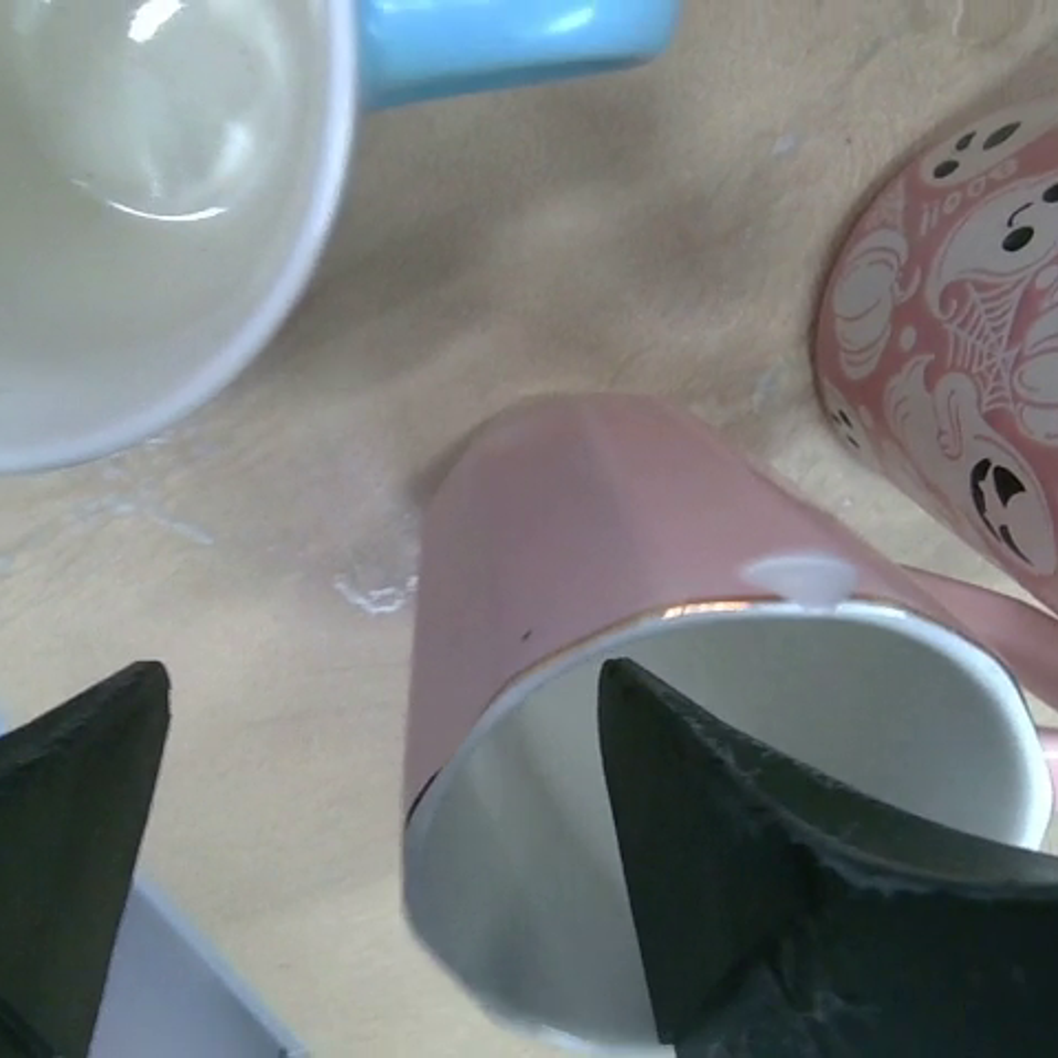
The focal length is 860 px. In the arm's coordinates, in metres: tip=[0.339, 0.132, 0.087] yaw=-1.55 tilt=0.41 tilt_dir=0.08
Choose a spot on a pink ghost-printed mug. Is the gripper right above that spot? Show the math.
Pink ghost-printed mug: at (1015, 375)
Spot straight below the gripper: (400, 521)
Offset right in the image ≈ 0.095 m
Offset up in the image ≈ 0.054 m
Image right, in the arm's axes = (cos(yaw), sin(yaw)) = (cos(-1.55), sin(-1.55)) = (0.021, -1.000)
Image up, in the arm's axes = (-sin(yaw), cos(yaw)) = (1.000, 0.021)
Move = offset right × image right + offset up × image up = 0.095 × (0.021, -1.000) + 0.054 × (1.000, 0.021) = (0.056, -0.094) m
New position = tip + move = (0.339, 0.132) + (0.056, -0.094) = (0.395, 0.038) m
Length of the move = √(0.056² + (-0.094)²) = 0.109 m
Lined up (within 0.02 m)? 0.109 ≥ 0.02, so no
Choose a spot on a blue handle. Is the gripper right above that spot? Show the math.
Blue handle: at (503, 36)
Spot straight below the gripper: (400, 521)
Offset right in the image ≈ 0.015 m
Offset up in the image ≈ 0.095 m
Image right, in the arm's axes = (cos(yaw), sin(yaw)) = (cos(-1.55), sin(-1.55)) = (0.021, -1.000)
Image up, in the arm's axes = (-sin(yaw), cos(yaw)) = (1.000, 0.021)
Move = offset right × image right + offset up × image up = 0.015 × (0.021, -1.000) + 0.095 × (1.000, 0.021) = (0.095, -0.013) m
New position = tip + move = (0.339, 0.132) + (0.095, -0.013) = (0.434, 0.119) m
Length of the move = √(0.095² + (-0.013)²) = 0.096 m
Lined up (within 0.02 m)? 0.096 ≥ 0.02, so no
